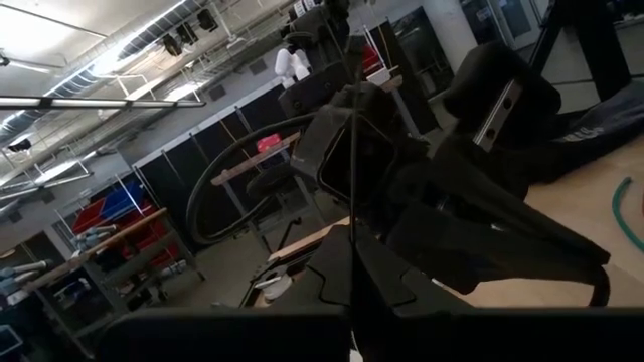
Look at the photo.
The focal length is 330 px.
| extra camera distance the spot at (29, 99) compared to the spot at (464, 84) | 2.78 m |
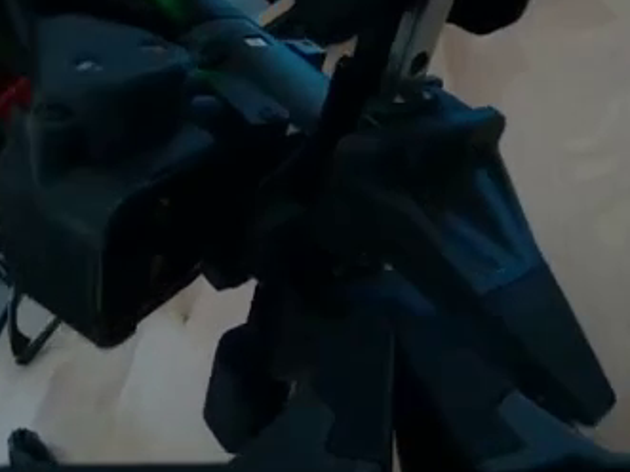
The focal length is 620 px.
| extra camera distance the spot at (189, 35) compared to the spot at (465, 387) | 0.12 m |
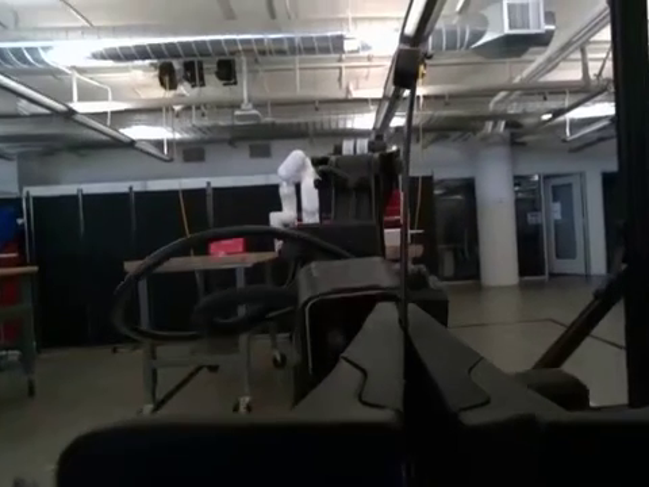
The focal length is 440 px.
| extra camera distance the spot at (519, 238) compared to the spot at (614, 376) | 2.35 m |
